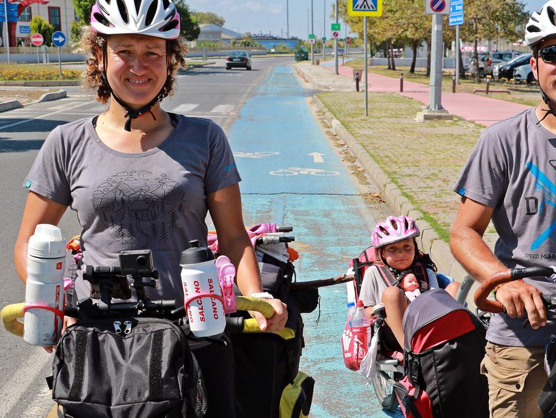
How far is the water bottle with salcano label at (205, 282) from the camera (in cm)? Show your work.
Opposite edges: (191, 241), (210, 337)
Real size ≈ 26.6 cm
Size in pixels = √((210 − 191)² + (337 − 241)²) = 98 px
Focal length ≈ 800 px
Distance from the camera = focal length × real size / size in pixels = 800 × 26.6 / 98 = 217.1 cm
